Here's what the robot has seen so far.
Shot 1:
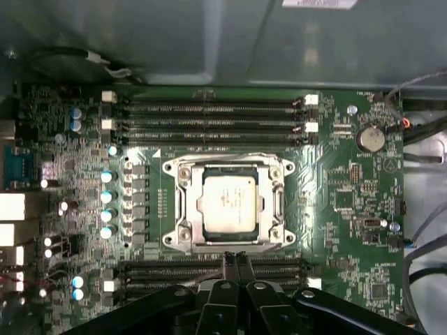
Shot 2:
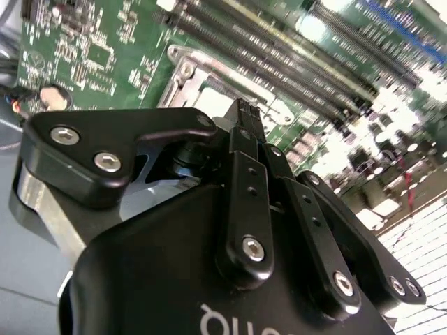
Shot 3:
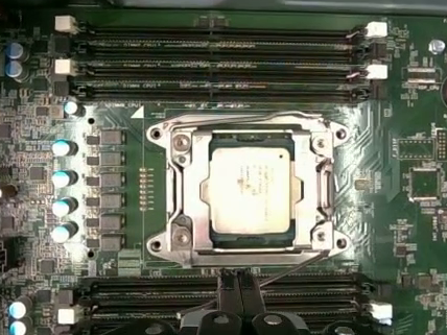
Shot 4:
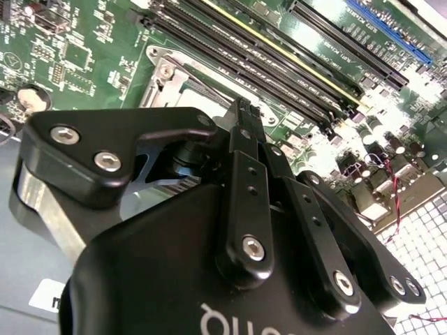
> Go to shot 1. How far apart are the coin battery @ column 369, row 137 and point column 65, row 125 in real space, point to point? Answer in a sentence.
Between the coin battery @ column 369, row 137 and point column 65, row 125, the distance is 9.4 inches.
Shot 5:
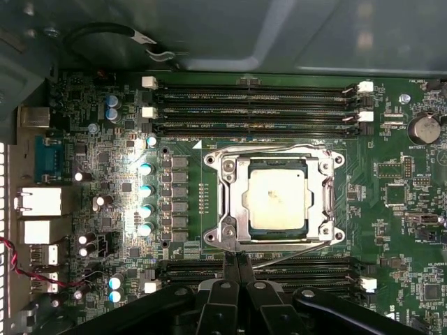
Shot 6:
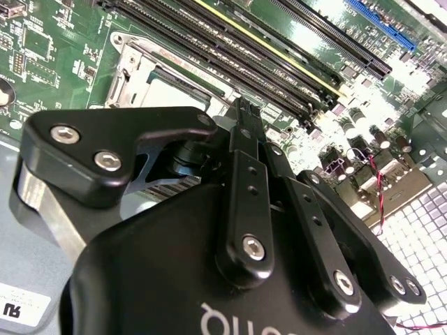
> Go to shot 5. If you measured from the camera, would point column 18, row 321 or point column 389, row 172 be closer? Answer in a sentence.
Looking at point column 18, row 321 and point column 389, row 172, the camera sits closer to point column 18, row 321.
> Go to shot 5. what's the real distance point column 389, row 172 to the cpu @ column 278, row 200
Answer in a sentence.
Between point column 389, row 172 and the cpu @ column 278, row 200, the distance is 3.6 inches.
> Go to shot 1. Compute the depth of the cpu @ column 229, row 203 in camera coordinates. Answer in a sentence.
The camera is separated from the cpu @ column 229, row 203 by 8.3 inches.
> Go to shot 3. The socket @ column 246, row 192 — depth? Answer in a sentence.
The depth of the socket @ column 246, row 192 is 8.1 inches.
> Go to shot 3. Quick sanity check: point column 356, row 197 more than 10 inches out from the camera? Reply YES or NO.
NO
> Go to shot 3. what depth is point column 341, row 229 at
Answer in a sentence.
In camera coordinates, point column 341, row 229 has a depth of 8.6 inches.
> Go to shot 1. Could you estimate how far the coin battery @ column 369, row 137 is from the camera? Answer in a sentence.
Measured from the camera, the coin battery @ column 369, row 137 is 8.6 inches away.
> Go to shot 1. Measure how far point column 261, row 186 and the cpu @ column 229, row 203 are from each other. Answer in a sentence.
From point column 261, row 186 to the cpu @ column 229, row 203 it is 1.1 inches.
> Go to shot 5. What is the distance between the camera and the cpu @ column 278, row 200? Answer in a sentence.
The distance from the camera to the cpu @ column 278, row 200 is 7.7 inches.
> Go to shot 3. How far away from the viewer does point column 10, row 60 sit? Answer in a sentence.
The camera is separated from point column 10, row 60 by 7.8 inches.
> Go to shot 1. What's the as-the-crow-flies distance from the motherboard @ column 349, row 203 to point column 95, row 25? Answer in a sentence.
The real-world distance between the motherboard @ column 349, row 203 and point column 95, row 25 is approximately 8.4 inches.
